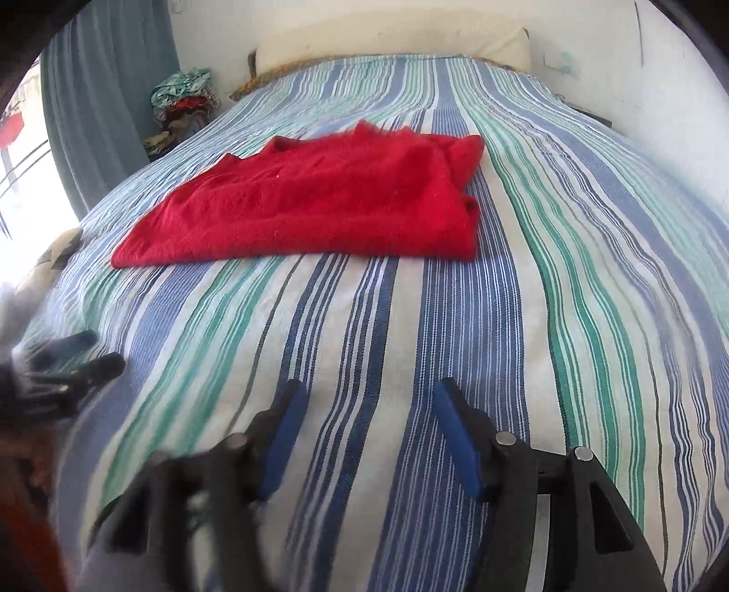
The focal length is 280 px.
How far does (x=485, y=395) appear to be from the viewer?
0.105m

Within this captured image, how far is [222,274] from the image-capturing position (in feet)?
0.574

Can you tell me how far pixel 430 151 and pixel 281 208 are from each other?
14.2 cm

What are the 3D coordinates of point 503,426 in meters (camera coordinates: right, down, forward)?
(0.054, 0.045, 0.095)

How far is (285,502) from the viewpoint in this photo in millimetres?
87

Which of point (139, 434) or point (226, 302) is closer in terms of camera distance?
point (139, 434)

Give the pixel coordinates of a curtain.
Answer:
(105, 91)

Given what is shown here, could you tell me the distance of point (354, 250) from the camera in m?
0.166

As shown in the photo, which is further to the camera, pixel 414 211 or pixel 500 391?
pixel 414 211

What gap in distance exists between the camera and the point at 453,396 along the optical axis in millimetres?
95

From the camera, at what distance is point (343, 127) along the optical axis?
38.6 centimetres

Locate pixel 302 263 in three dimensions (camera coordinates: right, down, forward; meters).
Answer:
(-0.039, -0.030, 0.167)

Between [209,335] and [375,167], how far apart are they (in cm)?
16.8

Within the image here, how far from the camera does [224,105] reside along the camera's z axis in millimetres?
1523

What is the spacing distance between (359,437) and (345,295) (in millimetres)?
74

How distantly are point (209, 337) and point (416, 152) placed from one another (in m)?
0.221

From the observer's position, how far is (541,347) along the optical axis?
112mm

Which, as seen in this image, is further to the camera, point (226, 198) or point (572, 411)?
point (226, 198)
